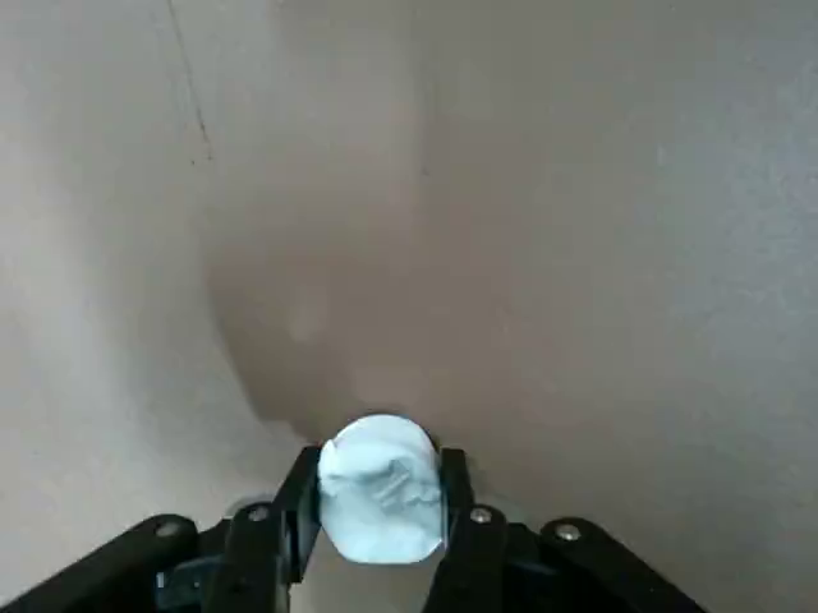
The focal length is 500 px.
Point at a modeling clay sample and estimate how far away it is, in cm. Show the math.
Position in the image: (378, 487)
Edge pixels: (379, 414), (383, 563)
Size in the image = √((383 − 379)² + (563 − 414)²) = 149 px
Real size ≈ 4.3 cm
Depth = focal length × real size / size in the image = 500 × 4.3 / 149 = 14.4 cm
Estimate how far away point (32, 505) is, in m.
0.163
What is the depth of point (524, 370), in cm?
15.0
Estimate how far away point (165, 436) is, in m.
0.156
